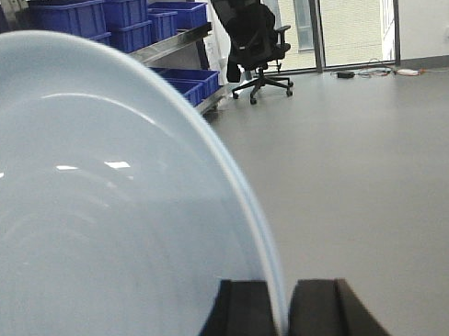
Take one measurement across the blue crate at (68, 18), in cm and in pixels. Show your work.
True span ≈ 35.8 cm
Edges: (31, 18), (104, 18)
Span in pixels = 104 − 31 = 73 px
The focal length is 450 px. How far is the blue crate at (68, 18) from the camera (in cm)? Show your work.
Distance = focal length × true span / span in pixels = 450 × 35.8 / 73 = 220.7 cm
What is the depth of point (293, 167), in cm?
269.3
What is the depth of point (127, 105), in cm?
13.9
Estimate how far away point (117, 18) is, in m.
2.567
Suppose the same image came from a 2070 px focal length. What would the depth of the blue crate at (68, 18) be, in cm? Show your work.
Distance = focal length × true span / span in pixels = 2070 × 35.8 / 73 = 1015.2 cm
